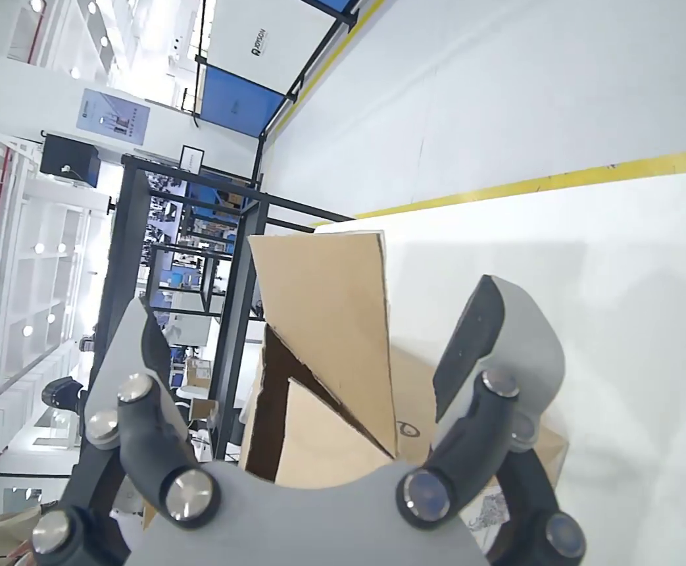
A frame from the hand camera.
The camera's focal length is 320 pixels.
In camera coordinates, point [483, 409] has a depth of 7.0cm.
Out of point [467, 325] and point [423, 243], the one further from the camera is point [423, 243].
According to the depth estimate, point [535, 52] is 98.0cm from the camera.
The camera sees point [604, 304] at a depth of 22.8cm.
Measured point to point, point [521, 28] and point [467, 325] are 142.8cm apart.
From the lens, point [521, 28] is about 103.4cm away.
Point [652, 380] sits 20.0cm from the camera.
